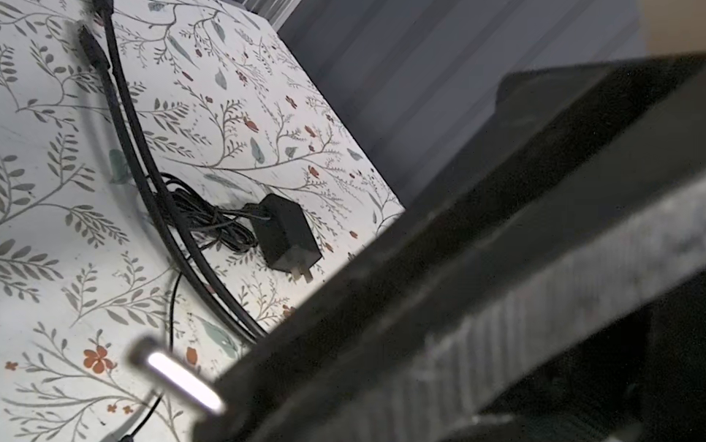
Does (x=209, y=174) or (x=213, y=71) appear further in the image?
(x=213, y=71)

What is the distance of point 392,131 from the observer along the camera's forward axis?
707 millimetres

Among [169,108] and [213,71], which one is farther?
[213,71]

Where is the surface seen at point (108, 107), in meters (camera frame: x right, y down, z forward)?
(-0.157, -0.066, 0.358)

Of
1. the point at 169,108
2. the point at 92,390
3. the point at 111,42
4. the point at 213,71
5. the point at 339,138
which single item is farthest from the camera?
the point at 339,138

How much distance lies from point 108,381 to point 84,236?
7.9 cm

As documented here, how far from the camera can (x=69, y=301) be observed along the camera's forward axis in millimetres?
244

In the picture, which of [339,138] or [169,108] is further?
[339,138]

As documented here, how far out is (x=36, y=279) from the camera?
0.787ft

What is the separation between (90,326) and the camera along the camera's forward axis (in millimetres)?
243

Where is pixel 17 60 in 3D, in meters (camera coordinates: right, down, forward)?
(-0.190, -0.083, 0.325)

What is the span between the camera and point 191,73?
47.0 cm

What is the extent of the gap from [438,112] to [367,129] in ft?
0.34

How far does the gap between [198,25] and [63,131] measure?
260 mm

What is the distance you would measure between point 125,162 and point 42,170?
0.06 meters

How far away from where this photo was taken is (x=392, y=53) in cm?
69.3

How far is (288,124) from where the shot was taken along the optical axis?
553 millimetres

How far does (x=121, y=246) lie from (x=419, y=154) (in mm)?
473

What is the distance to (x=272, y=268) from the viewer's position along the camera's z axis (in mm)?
371

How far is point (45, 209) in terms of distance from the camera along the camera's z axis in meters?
0.27

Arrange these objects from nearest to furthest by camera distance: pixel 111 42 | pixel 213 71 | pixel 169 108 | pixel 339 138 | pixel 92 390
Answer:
1. pixel 92 390
2. pixel 111 42
3. pixel 169 108
4. pixel 213 71
5. pixel 339 138

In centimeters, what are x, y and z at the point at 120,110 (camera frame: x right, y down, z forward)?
(-14.3, -6.2, 34.2)

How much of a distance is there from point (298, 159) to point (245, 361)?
467mm
